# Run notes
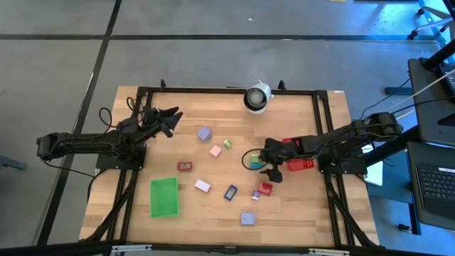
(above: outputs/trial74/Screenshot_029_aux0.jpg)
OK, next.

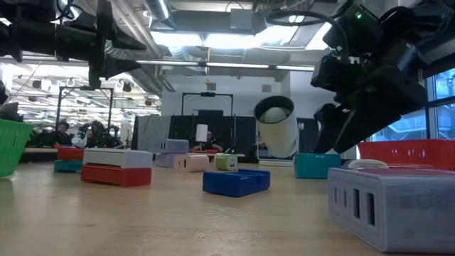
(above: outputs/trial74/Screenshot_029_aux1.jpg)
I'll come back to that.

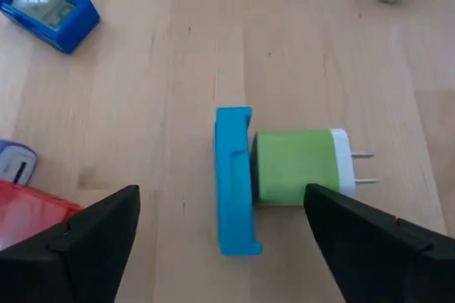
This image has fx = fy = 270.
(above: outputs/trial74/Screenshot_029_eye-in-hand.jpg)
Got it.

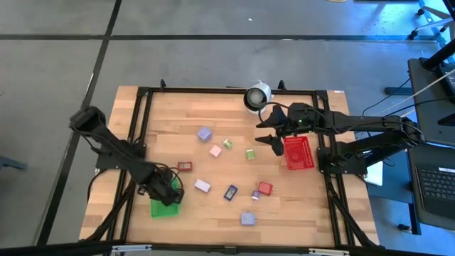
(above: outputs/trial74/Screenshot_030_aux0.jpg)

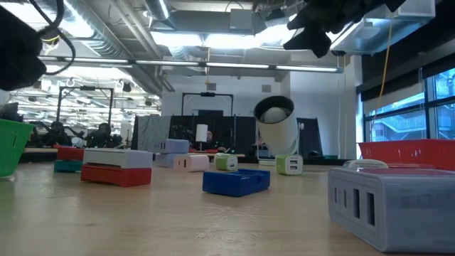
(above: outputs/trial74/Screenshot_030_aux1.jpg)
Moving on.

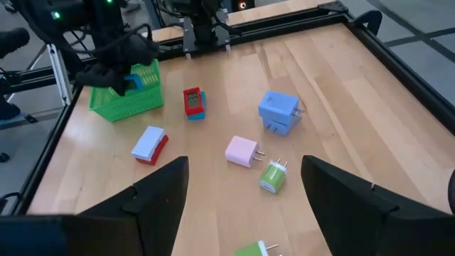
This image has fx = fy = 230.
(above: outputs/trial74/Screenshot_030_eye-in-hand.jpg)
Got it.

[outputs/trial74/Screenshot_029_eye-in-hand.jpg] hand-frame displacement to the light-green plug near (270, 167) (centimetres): right by 2 / up by 1 / forward by 1
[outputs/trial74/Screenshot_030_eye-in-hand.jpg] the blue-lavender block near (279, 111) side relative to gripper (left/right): right
